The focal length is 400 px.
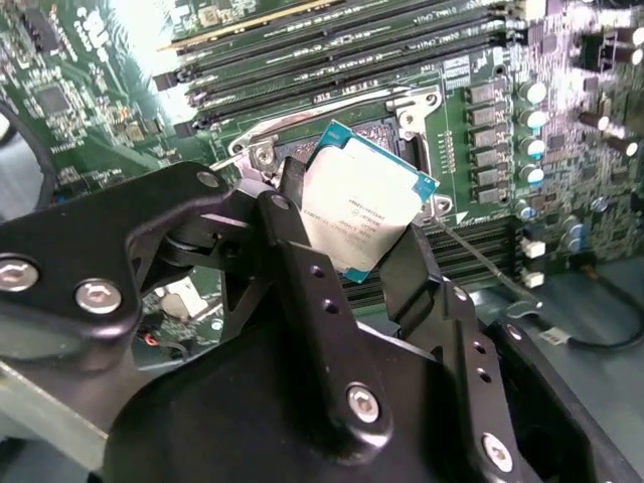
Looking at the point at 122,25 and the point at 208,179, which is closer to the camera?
the point at 208,179

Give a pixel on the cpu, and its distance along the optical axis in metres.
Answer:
[367, 196], 0.146 metres

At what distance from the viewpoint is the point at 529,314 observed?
0.720 feet

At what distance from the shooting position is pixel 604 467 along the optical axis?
0.265 feet

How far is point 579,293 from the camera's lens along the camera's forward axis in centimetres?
22.0

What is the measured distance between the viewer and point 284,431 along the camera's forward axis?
2.45 inches

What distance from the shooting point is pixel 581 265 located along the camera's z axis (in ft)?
0.765

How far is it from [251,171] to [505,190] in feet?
0.433

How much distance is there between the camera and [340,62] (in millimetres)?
174

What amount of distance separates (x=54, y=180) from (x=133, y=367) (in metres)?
0.156

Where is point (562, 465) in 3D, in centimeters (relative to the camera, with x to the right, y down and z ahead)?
(5.3, 4.9, 8.6)

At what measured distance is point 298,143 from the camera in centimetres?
19.1

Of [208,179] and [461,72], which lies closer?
[208,179]

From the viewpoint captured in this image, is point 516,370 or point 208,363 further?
point 516,370

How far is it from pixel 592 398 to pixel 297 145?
175mm

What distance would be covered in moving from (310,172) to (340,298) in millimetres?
67

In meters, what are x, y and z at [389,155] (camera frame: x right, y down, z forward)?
(0.025, -0.030, 0.144)

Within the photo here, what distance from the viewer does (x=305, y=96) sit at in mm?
181
